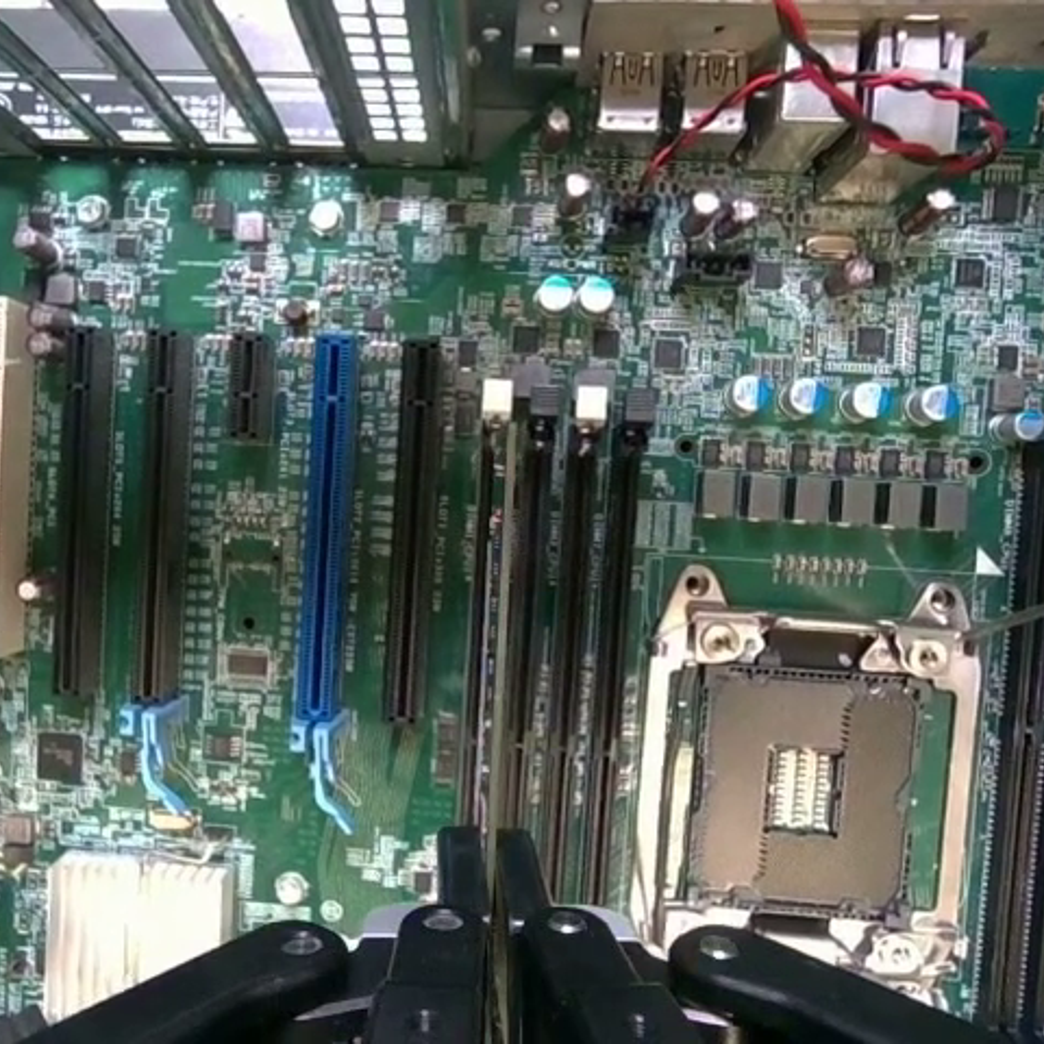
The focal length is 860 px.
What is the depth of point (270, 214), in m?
0.209
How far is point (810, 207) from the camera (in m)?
0.198
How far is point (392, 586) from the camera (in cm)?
20.3
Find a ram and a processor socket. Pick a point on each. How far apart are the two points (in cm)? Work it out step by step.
Ram: pixel (488, 631), depth: about 20.6 cm
Processor socket: pixel (803, 764), depth: about 20.2 cm
Gap in the image plane: about 8.1 cm
Depth gap = 20.6 - 20.2 = 0.4 cm
Total distance = sqrt(gap in the image plane^2 + depth gap^2) = sqrt(8.1^2 + 0.4^2) = 8.1 cm
